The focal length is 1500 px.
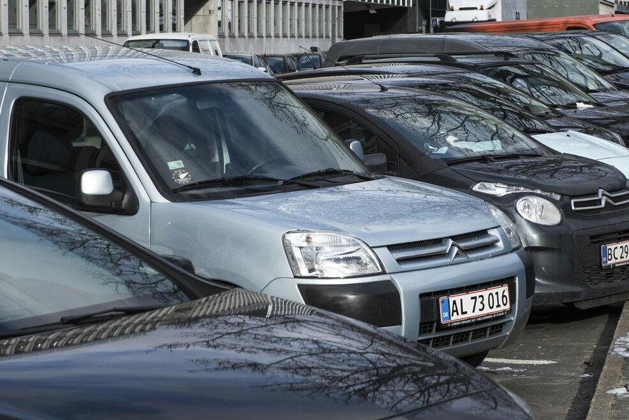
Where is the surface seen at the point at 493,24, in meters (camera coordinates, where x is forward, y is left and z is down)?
(33.93, -4.07, -4.22)

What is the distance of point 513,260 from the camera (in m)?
7.65

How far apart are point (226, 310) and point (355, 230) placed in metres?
2.56

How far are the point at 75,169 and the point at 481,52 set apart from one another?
464 inches

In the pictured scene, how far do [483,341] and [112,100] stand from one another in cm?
221

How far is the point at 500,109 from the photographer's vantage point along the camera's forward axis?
12.4 meters

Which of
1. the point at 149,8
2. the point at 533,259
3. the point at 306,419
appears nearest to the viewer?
the point at 306,419

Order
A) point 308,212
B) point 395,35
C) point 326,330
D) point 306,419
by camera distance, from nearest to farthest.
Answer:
point 306,419, point 326,330, point 308,212, point 395,35

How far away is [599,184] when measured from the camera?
32.8ft

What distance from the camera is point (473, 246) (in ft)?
24.7

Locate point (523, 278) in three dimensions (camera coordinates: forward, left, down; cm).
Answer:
(766, -107, 35)

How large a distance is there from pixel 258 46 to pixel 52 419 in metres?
67.8

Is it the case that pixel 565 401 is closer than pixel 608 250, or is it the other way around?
pixel 565 401

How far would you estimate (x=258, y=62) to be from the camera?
3276 centimetres

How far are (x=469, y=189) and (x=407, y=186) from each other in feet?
5.43

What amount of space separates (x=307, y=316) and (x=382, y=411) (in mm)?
944

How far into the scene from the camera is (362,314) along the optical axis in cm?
688

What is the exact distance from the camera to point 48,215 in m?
5.15

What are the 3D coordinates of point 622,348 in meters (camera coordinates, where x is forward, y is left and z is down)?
(8.93, -1.85, 0.83)

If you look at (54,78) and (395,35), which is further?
(395,35)

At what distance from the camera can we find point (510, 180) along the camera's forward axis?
9.82m

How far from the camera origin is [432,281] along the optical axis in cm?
715

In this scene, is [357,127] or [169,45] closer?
[357,127]
